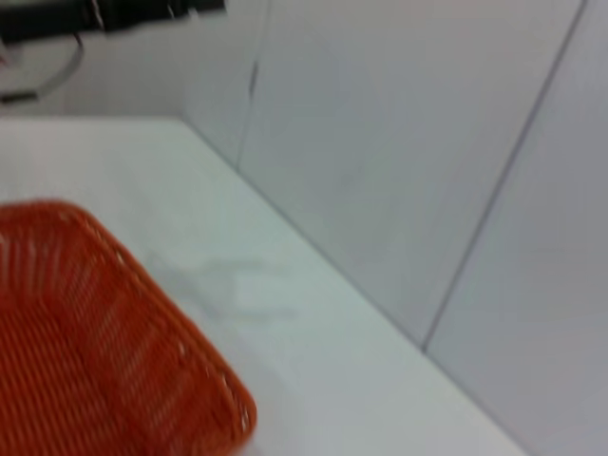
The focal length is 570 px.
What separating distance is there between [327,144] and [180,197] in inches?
7.86

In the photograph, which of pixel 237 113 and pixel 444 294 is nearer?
pixel 444 294

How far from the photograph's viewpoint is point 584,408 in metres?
0.47

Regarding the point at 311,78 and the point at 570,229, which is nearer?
the point at 570,229

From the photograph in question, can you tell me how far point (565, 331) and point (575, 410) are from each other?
0.216 ft

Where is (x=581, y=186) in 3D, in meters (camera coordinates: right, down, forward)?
(0.208, -0.033, 0.445)

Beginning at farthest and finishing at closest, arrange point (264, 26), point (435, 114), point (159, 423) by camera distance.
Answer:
point (264, 26) → point (435, 114) → point (159, 423)

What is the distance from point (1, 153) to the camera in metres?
0.71

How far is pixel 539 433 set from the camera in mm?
500

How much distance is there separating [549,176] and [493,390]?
205 mm

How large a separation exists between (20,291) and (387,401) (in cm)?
32.1

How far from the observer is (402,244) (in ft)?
1.97

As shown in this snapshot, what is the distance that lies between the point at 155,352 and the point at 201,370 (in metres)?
0.05

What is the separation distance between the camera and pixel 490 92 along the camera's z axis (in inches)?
19.35

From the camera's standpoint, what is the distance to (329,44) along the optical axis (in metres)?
0.64

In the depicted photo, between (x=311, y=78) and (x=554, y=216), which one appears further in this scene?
(x=311, y=78)

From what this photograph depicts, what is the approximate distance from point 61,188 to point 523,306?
51.6 centimetres

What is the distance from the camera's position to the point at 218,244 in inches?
25.65

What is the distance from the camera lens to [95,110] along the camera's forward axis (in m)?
1.20

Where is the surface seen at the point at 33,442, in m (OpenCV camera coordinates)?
(-0.179, 0.138, 0.376)

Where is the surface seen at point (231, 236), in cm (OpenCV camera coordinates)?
(-9.3, 0.8, 67.2)

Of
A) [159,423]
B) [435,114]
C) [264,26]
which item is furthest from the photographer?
[264,26]

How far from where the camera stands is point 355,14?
1.951 ft
